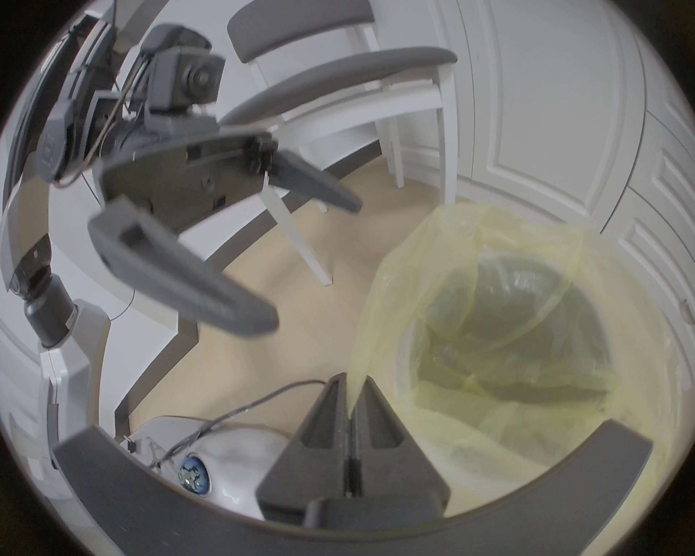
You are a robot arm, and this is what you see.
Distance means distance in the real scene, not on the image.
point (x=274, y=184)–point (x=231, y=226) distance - 30 inches
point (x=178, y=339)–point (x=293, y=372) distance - 19 inches
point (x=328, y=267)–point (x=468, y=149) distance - 22 inches
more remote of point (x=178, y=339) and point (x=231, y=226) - point (x=231, y=226)
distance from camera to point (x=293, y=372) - 16 inches
